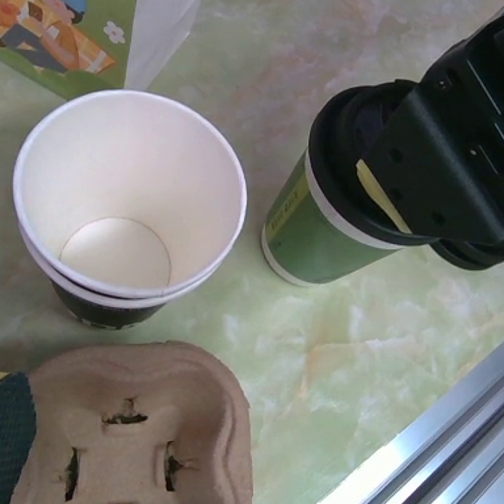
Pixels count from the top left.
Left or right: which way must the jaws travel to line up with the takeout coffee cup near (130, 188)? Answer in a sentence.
In this image, the takeout coffee cup near (130, 188) sits on the gripper's left.

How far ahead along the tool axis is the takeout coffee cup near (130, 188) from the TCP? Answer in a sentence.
Along the gripper's pointing direction, the takeout coffee cup near (130, 188) lies ahead of the fingertips by 17.4 cm.

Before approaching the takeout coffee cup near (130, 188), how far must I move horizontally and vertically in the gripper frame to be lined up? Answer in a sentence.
The in-plane displacement from the gripper axis to the takeout coffee cup near (130, 188) amounts to 8.1 cm to the left and 5.2 cm down.

